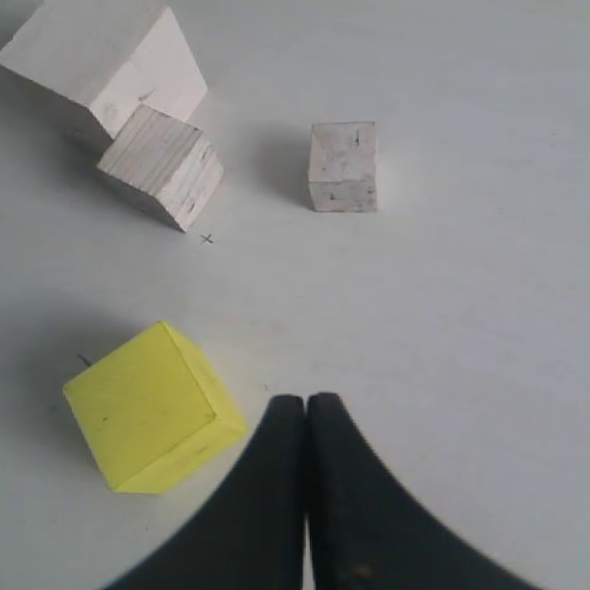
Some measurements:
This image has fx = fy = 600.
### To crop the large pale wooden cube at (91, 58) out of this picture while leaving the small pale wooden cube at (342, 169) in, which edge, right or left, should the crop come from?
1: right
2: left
2

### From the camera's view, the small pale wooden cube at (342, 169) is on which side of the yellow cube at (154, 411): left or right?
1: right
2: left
1

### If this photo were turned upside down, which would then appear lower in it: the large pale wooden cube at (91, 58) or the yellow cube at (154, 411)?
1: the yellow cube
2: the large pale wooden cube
2

